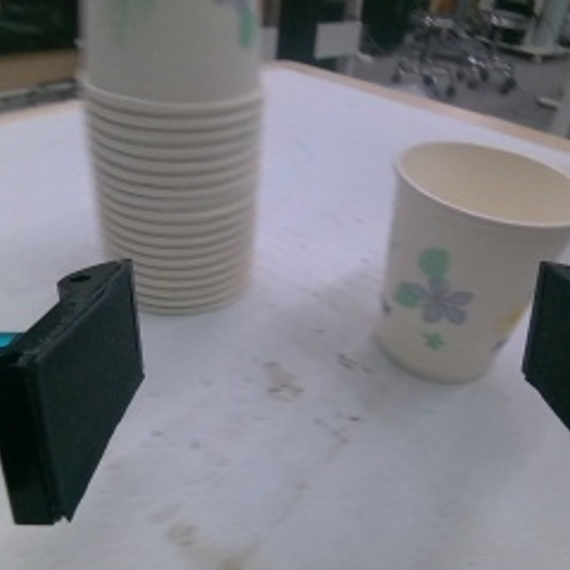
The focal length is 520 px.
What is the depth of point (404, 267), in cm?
19.8
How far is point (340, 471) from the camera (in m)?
0.177
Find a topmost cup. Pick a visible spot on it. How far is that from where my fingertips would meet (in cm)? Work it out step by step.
Where the fingertips would meet: pixel (331, 318), depth ≈ 11.4 cm
Topmost cup: pixel (169, 48), depth ≈ 17.0 cm
Ahead = object depth - fingertip depth = 17.0 - 11.4 = 5.6 cm
Right of the fingertips ≈ -4.9 cm
Down from the fingertips ≈ -8.6 cm
Total distance = √(ahead² + right² + down²) = √(5.6² + (-4.9)² + (-8.6)²) = 11.4 cm
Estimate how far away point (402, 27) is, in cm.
394.0
